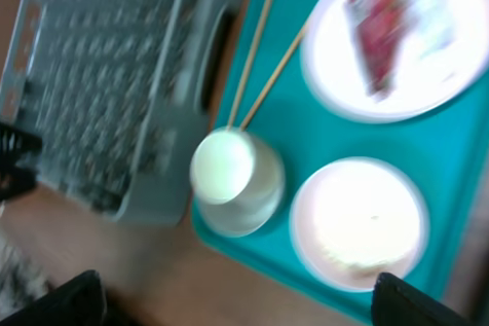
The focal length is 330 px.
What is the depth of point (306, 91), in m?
0.40
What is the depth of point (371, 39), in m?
0.35
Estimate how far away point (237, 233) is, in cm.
38.3
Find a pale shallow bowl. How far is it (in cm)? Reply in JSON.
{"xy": [347, 281], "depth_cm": 31.6}
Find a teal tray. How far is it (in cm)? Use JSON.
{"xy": [435, 144], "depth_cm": 32.0}
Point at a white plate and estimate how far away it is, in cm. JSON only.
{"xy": [435, 76], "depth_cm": 32.0}
